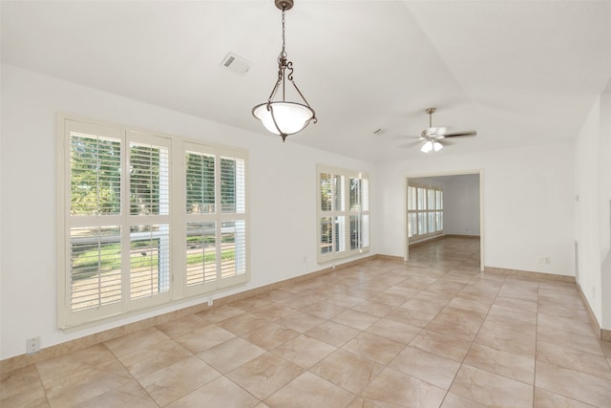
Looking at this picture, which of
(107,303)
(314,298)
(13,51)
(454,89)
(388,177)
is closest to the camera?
(13,51)

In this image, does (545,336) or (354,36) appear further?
(545,336)

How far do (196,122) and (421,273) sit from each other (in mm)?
4999

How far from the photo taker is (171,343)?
111 inches

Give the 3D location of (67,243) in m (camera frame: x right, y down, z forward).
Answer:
(-2.27, 0.37, 2.62)

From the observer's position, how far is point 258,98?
3.39 metres

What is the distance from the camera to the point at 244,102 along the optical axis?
135 inches

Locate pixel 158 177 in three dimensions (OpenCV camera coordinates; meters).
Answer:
(-1.72, -0.31, 3.24)

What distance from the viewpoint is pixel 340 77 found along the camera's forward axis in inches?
124

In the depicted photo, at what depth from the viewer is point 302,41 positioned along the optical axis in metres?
2.51

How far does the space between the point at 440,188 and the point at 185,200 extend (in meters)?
11.0

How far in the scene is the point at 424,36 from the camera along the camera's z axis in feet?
7.95

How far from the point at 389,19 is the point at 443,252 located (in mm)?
7438

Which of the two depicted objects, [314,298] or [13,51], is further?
[314,298]

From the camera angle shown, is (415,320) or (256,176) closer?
(415,320)

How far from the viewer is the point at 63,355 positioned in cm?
260

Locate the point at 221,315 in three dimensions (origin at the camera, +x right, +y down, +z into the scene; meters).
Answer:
(-1.07, 1.44, 3.54)

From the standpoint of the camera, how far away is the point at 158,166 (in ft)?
10.6

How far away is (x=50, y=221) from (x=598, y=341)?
18.0ft

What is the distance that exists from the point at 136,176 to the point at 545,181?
6.70 m

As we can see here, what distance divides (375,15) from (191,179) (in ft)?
8.86

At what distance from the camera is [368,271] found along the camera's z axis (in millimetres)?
5863

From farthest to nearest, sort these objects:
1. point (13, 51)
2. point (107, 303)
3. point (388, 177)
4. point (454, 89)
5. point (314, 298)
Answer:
point (388, 177)
point (314, 298)
point (454, 89)
point (107, 303)
point (13, 51)
